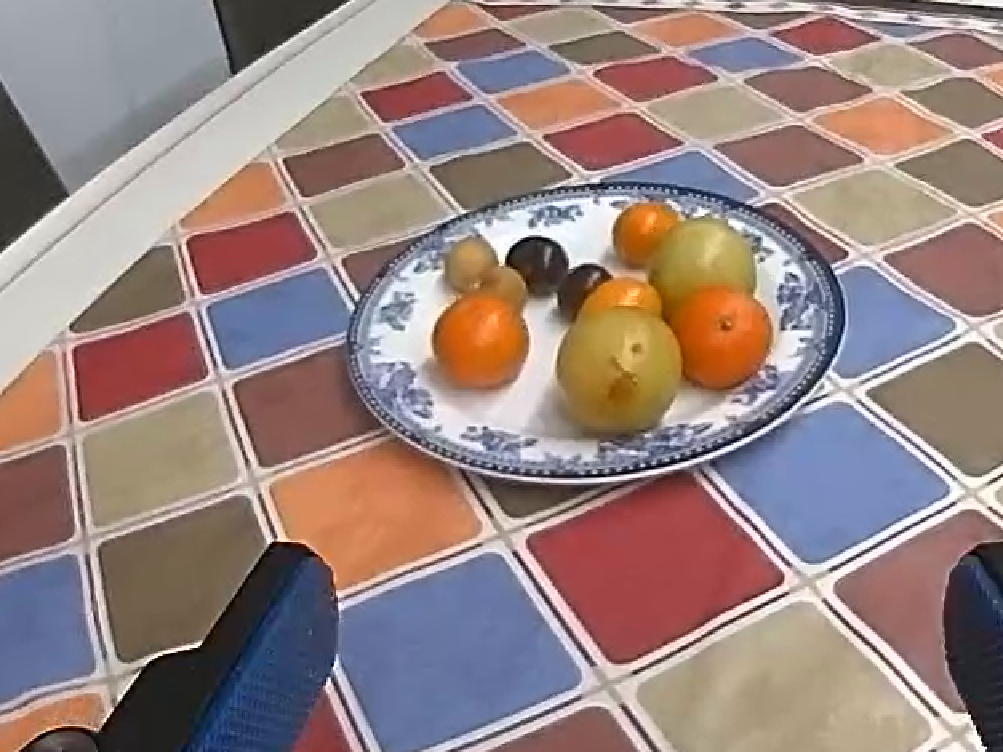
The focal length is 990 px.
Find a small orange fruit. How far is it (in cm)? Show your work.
Location: (727, 333)
Endpoints: (710, 288), (739, 385)
Apparent span = √((739 - 710)² + (385 - 288)²) = 101 px
Physical span ≈ 4.0 cm
Depth = focal length × physical span / apparent span = 990 × 4.0 / 101 = 39.2 cm
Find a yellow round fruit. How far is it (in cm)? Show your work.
Location: (621, 356)
Endpoints: (619, 309), (619, 434)
Apparent span = 434 - 309 = 125 px
Physical span ≈ 4.6 cm
Depth = focal length × physical span / apparent span = 990 × 4.6 / 125 = 36.4 cm
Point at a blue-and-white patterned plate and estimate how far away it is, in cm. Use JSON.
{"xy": [514, 436], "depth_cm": 37.1}
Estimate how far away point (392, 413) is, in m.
0.378
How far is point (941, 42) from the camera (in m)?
0.736
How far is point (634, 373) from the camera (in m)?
0.354
